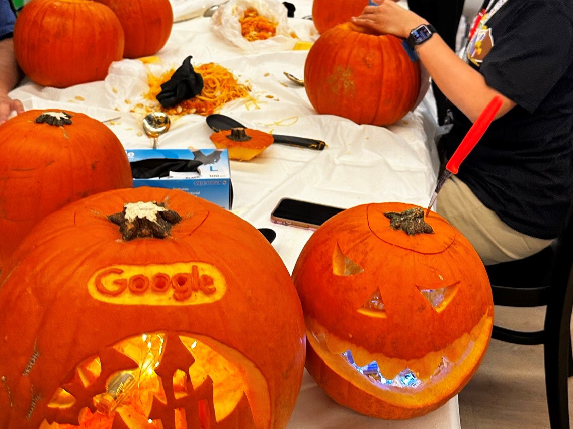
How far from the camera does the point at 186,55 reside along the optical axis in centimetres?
214

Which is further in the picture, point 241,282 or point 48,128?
point 48,128

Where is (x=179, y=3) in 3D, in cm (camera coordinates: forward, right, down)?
(273, -49, -96)

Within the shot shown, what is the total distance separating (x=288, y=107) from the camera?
69.5 inches

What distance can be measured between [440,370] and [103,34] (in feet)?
4.87

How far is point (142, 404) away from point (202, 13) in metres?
2.37

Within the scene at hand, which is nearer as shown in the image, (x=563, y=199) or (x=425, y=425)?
(x=425, y=425)

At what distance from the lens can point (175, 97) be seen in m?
1.69

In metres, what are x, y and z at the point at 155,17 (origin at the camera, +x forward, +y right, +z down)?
(2.05, -0.45, -0.68)

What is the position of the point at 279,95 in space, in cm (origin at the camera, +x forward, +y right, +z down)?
(187, -2, -37)

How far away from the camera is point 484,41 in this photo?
1440mm

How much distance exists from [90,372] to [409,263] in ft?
1.22

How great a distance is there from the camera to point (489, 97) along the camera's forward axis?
1.31 m

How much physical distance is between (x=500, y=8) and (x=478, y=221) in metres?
0.50

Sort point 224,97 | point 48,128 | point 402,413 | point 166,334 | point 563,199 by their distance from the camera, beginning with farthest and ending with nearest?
1. point 224,97
2. point 563,199
3. point 48,128
4. point 402,413
5. point 166,334

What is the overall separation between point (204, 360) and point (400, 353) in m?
0.25

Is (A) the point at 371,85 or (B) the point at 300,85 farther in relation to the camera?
(B) the point at 300,85

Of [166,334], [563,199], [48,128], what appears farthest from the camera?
[563,199]

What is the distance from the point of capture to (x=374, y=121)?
1.68 m

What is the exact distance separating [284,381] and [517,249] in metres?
1.02

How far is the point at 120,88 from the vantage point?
71.0 inches

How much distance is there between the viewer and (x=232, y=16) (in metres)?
2.29

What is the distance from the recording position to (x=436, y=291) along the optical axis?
0.70m
